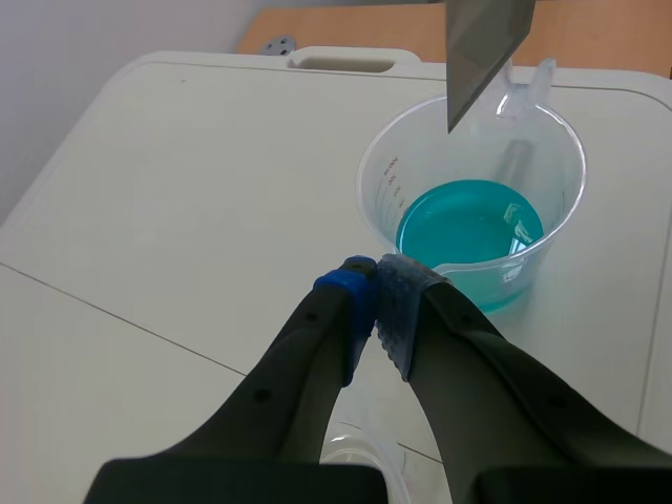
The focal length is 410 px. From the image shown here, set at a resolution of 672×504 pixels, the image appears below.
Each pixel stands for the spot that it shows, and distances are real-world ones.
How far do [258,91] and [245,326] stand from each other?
22.7 cm

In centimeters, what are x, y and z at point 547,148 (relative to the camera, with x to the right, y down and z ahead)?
(9.9, -5.3, 19.4)

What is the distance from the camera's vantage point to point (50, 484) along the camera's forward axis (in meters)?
0.269

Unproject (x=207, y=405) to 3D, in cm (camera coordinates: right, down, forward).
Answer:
(-8.4, 9.2, 26.1)

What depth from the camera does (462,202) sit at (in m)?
0.247

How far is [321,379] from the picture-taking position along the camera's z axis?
7.9 centimetres

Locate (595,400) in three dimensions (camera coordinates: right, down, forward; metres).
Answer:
(0.124, 0.068, 0.199)

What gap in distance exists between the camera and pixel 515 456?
0.204 ft

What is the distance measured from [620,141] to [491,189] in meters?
0.093

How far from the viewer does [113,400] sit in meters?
0.283

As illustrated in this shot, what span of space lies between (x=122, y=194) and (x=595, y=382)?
1.278ft

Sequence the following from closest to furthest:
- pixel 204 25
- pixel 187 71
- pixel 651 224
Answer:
pixel 651 224 → pixel 187 71 → pixel 204 25

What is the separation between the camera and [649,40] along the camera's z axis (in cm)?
54.8

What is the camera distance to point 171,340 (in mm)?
291

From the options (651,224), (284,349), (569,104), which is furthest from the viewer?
(569,104)

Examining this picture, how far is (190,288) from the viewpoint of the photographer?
306 millimetres

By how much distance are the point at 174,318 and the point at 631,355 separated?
0.921 ft

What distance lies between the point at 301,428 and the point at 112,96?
510mm

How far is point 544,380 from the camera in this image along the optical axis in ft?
0.216

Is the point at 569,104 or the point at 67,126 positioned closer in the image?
the point at 569,104

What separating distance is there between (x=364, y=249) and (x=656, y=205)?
0.170 metres

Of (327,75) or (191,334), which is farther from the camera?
(327,75)

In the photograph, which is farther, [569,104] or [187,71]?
[187,71]
